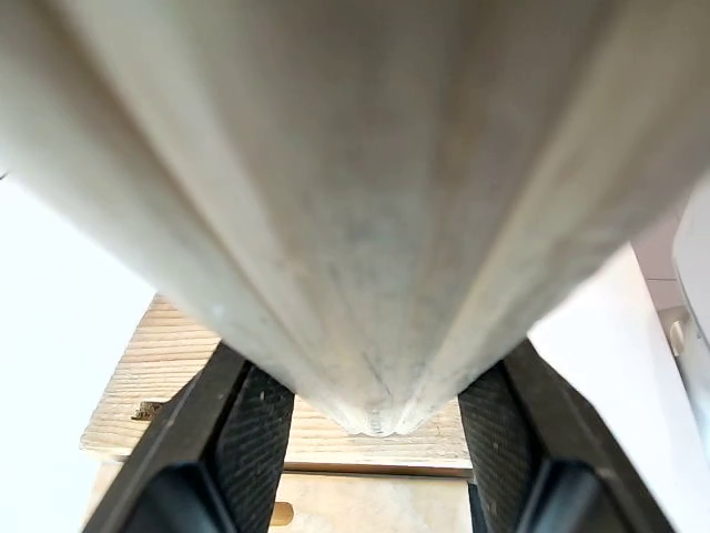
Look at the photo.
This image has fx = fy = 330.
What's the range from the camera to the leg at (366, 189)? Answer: I'd estimate 1.5 in.
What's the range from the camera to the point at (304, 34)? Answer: I'd estimate 1.2 in.
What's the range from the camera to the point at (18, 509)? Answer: I'd estimate 8.4 in.
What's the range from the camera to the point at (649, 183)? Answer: I'd estimate 1.7 in.
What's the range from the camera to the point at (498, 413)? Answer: I'd estimate 2.6 in.
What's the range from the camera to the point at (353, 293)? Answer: I'd estimate 2.1 in.
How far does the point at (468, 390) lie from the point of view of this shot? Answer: Roughly 3.1 in from the viewpoint.
